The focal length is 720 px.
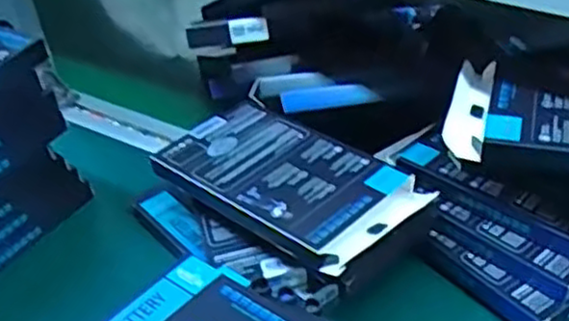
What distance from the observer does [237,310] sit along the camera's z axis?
0.377 metres

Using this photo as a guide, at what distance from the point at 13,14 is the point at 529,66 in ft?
1.529

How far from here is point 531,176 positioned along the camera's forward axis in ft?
1.591

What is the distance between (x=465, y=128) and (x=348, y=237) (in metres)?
0.102

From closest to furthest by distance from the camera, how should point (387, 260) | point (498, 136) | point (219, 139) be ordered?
point (498, 136) → point (387, 260) → point (219, 139)

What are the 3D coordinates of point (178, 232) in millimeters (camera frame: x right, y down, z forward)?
(-78, 55, 538)

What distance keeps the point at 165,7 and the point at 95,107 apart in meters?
0.906

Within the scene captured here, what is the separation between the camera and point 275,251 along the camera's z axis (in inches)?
18.98

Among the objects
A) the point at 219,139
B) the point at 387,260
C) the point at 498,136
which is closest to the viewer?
the point at 498,136

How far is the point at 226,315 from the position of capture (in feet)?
1.226

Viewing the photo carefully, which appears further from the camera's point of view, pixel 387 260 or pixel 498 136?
pixel 387 260

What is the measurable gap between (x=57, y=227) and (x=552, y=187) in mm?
378

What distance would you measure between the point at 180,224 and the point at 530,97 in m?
0.263

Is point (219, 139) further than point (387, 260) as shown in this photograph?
Yes

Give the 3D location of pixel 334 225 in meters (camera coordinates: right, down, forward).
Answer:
(0.032, 0.041, 0.443)

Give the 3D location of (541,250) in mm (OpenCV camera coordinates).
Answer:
(169, 59, 457)

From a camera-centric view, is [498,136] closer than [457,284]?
Yes

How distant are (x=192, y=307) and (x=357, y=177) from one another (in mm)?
153

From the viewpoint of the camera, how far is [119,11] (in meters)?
1.596

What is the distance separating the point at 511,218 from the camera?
18.63 inches

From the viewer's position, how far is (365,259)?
0.437 m

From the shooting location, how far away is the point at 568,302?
439 millimetres

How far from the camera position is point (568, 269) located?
0.448 m
